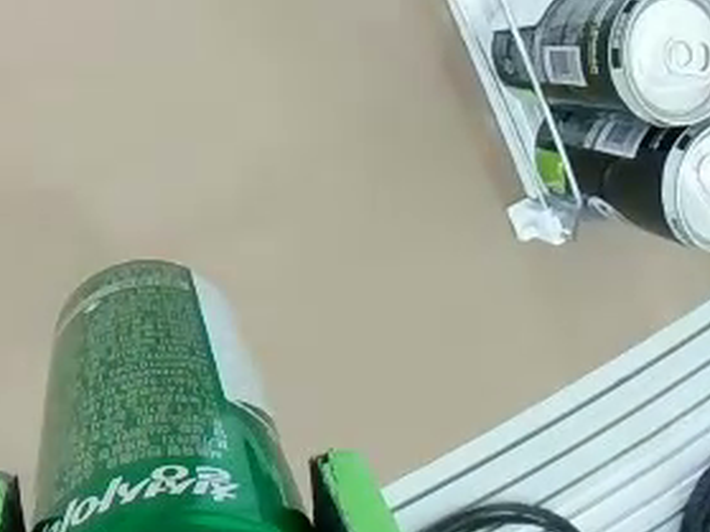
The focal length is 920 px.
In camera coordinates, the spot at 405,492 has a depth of 27.1in.
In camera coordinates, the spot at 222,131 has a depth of 17.6in.
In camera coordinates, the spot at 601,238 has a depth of 20.1in.
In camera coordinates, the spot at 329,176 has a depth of 18.3in.
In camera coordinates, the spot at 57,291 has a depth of 17.6in.
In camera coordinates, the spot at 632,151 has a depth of 14.9in.
